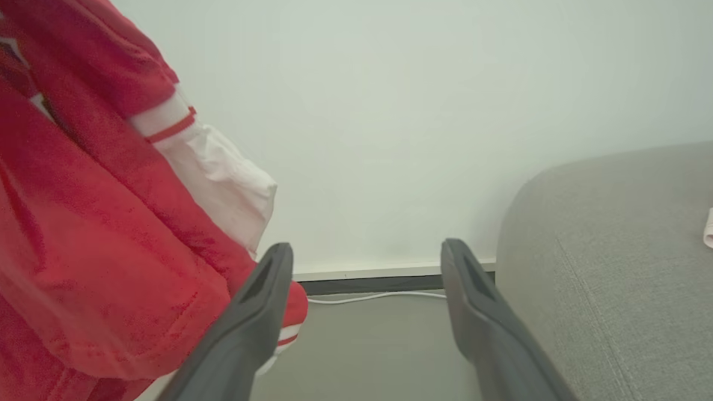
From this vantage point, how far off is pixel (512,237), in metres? That's 0.458 metres.
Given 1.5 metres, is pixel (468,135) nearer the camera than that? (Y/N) Y
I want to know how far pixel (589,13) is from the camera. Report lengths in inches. I'd estimate 19.6 inches.
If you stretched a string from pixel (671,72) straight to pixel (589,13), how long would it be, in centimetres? 15.3 centimetres or so.
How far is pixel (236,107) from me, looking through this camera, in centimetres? I'd estimate 65.0 centimetres.
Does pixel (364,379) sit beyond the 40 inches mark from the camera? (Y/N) N
